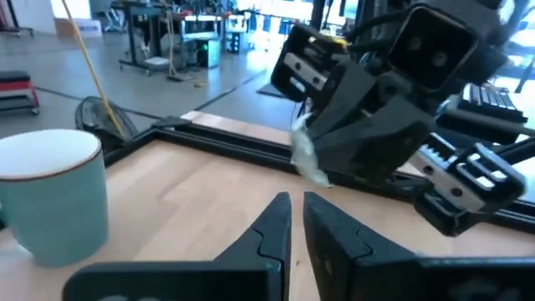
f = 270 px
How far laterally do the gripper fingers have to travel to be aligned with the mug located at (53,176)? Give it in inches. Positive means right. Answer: -7.6
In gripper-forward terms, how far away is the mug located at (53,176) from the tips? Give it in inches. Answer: 4.2
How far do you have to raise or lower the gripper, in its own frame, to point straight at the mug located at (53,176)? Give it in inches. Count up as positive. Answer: -1.5
